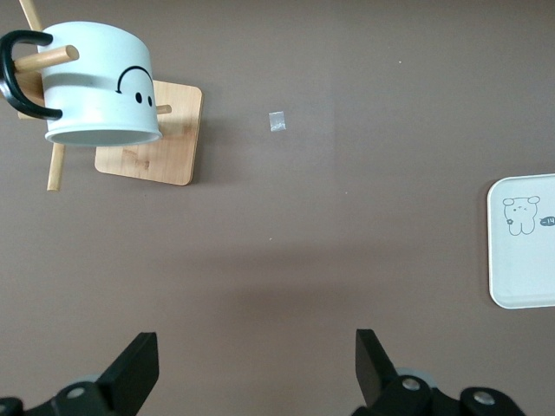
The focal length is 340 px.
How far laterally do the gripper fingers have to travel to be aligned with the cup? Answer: 13 cm left.
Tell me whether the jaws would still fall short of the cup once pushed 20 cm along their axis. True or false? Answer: False.
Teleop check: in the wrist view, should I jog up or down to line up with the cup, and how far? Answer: 15 cm up.
